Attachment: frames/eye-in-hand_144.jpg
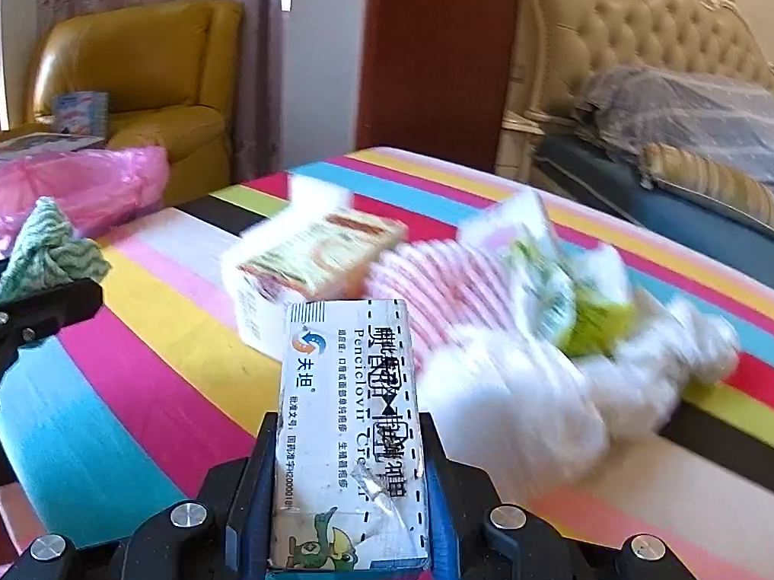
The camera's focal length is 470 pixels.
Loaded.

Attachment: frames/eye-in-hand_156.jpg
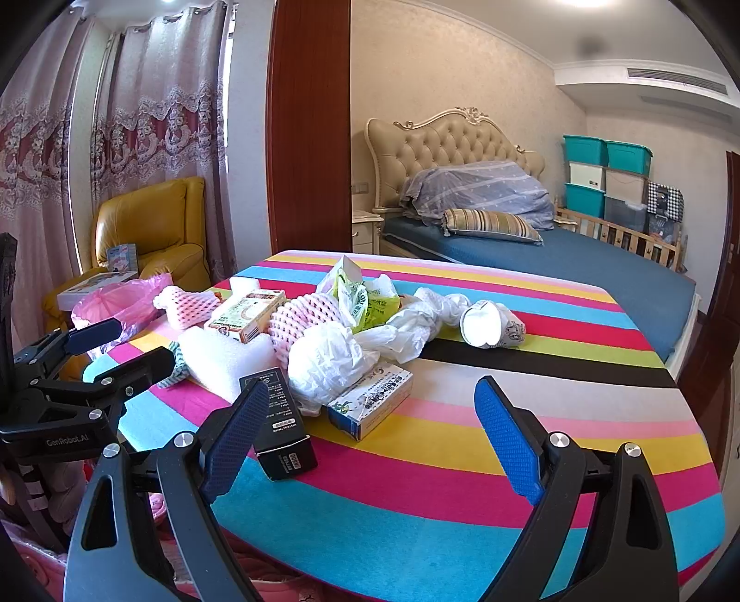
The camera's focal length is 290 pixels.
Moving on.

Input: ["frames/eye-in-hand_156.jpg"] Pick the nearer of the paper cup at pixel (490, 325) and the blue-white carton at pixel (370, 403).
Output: Of the paper cup at pixel (490, 325) and the blue-white carton at pixel (370, 403), the shallower in depth is the blue-white carton.
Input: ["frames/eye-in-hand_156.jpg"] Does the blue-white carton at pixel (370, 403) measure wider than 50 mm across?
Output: no
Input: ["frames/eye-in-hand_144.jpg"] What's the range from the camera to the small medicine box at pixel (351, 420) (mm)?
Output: The distance from the camera to the small medicine box at pixel (351, 420) is 104 mm.
